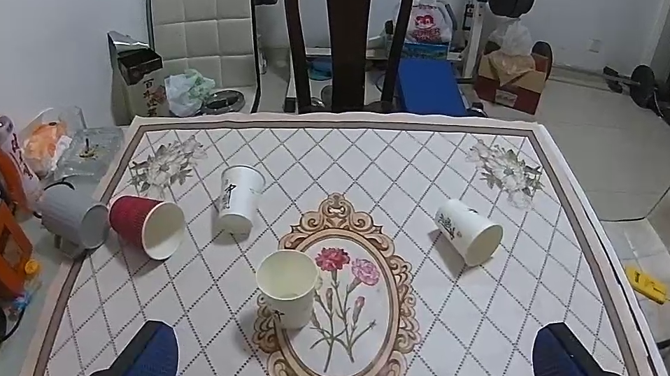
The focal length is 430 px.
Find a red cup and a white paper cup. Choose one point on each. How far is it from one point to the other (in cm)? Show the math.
Red cup: pixel (149, 223), depth ≈ 55.4 cm
White paper cup: pixel (475, 236), depth ≈ 57.2 cm
Difference across the image ≈ 45.3 cm
Depth difference = 57.2 − 55.4 = 1.8 cm
Distance = √(difference across the image² + depth difference²) = √(45.3² + 1.8²) = 45.3 cm
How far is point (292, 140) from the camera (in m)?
0.80
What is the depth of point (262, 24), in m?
2.33
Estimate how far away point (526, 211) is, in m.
0.70
